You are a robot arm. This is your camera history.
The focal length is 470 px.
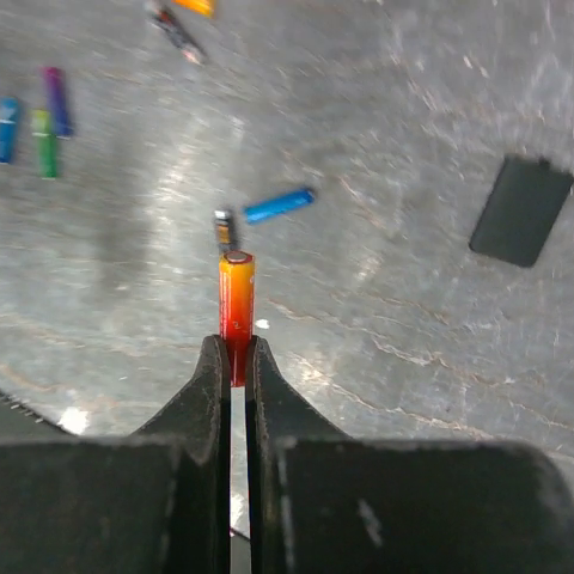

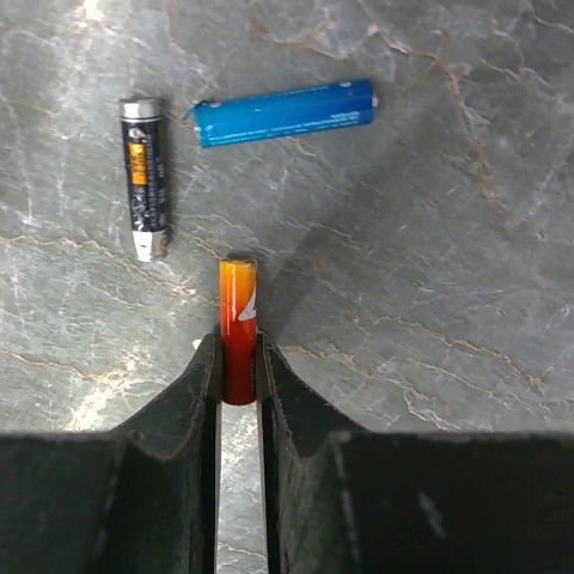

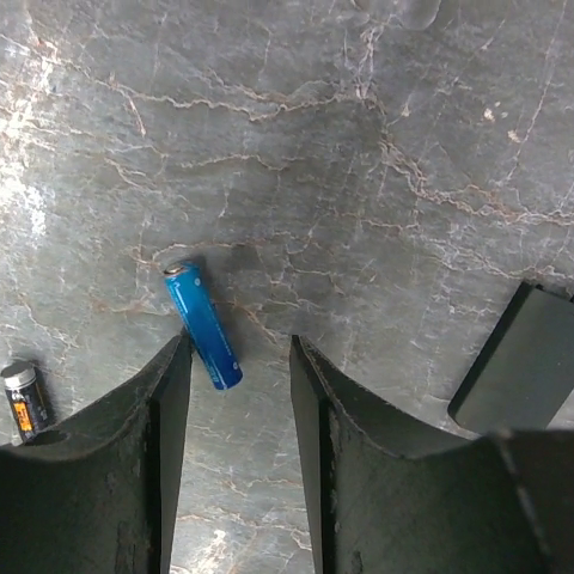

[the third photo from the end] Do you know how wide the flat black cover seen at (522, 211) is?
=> 3.9 cm.
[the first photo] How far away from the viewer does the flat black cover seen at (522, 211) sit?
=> 26.4 cm.
